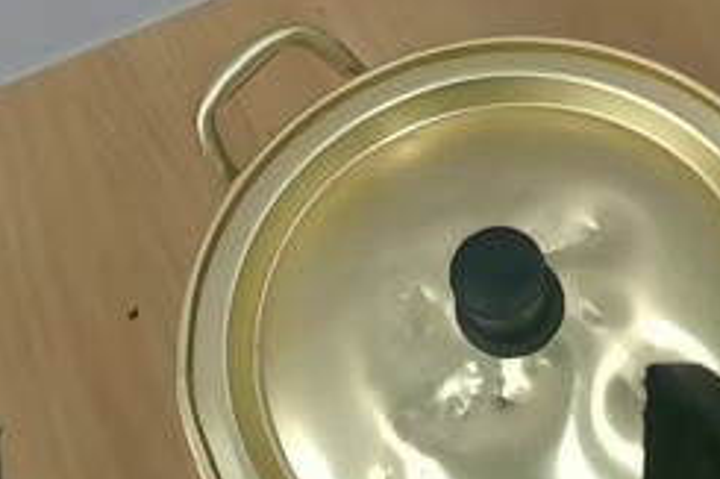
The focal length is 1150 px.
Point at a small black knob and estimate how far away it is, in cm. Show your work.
Pixel: (506, 286)
Opposite edges: (453, 302), (559, 281)
Size in the image = sqrt((559 - 453)^2 + (302 - 281)^2) = 108 px
Physical size ≈ 2.6 cm
Depth = focal length * physical size / size in the image = 1150 * 2.6 / 108 = 27.7 cm
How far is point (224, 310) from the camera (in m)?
0.31
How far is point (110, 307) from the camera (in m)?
0.39
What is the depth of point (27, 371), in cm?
38.3
